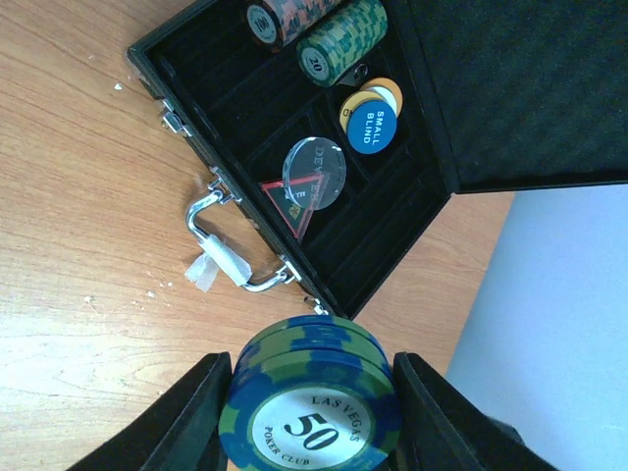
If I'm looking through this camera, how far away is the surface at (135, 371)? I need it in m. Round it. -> 0.29
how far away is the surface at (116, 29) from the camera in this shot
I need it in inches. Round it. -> 9
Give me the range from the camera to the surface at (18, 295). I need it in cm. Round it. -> 23
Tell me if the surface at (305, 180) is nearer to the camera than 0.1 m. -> no
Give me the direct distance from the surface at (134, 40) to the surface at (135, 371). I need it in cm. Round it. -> 23
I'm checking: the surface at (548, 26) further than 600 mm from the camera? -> no
